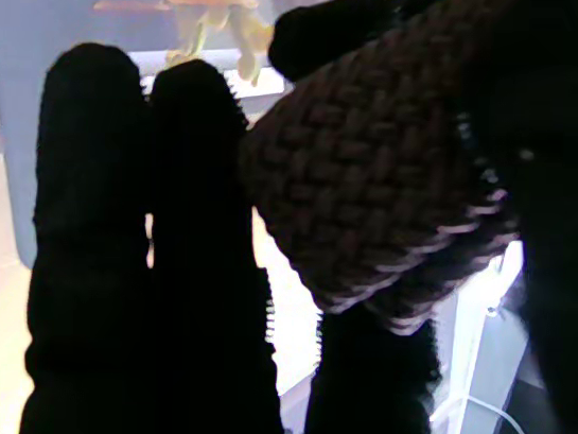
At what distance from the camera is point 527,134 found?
6.7 centimetres

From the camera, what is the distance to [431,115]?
0.288 ft

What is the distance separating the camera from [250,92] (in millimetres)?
561

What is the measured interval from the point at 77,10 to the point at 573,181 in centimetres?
39.9

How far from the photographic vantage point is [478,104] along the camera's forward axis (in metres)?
0.07

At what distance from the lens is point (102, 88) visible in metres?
0.09

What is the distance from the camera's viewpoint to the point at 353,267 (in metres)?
0.09

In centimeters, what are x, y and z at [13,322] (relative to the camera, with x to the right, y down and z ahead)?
(-19.4, 7.4, 38.3)

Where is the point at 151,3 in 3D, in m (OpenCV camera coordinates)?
(-0.109, -0.169, 0.444)

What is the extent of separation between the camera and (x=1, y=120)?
0.35 meters

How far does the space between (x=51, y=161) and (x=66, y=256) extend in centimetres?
1.5

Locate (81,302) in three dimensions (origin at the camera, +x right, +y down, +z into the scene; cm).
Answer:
(-3.2, 1.3, 8.5)

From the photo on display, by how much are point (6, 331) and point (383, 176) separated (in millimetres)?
369

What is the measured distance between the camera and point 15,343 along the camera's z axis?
0.39 m

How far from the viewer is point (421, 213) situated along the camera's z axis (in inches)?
3.51

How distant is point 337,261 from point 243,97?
0.48 meters

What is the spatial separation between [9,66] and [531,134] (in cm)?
36.6
